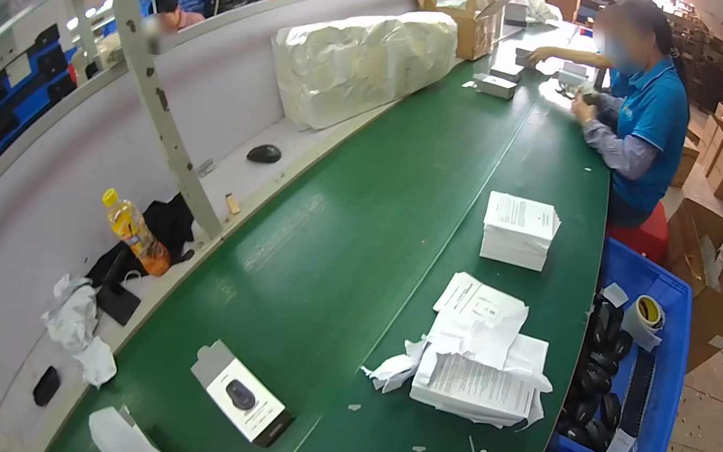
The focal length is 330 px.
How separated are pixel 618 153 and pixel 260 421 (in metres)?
1.02

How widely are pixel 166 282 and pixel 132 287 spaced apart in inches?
4.47

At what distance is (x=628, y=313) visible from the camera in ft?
2.36

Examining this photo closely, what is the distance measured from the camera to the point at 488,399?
1.082 feet

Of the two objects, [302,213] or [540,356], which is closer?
[540,356]

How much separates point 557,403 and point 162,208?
89.9cm

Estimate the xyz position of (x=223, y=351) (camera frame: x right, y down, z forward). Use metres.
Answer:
(-0.212, 0.184, 0.440)

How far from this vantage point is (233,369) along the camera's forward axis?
420 mm

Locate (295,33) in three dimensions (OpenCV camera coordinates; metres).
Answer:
(-0.193, -0.533, 0.790)

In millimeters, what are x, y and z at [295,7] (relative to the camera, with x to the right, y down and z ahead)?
(-236, -732, 914)

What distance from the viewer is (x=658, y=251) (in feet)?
2.88

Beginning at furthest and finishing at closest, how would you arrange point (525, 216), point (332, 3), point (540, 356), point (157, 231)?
point (332, 3), point (157, 231), point (525, 216), point (540, 356)

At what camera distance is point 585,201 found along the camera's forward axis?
662mm

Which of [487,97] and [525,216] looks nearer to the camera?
[525,216]

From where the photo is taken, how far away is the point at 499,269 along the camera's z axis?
1.790ft

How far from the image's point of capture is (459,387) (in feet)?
1.14

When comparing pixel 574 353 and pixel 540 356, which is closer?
pixel 540 356

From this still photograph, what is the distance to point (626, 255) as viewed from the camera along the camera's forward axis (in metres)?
0.79

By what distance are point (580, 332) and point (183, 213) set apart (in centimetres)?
86.1

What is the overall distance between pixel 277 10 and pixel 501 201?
93.7cm

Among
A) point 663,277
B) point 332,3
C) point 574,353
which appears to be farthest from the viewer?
point 332,3

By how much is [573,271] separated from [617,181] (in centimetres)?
57.6

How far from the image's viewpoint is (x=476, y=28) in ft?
4.16
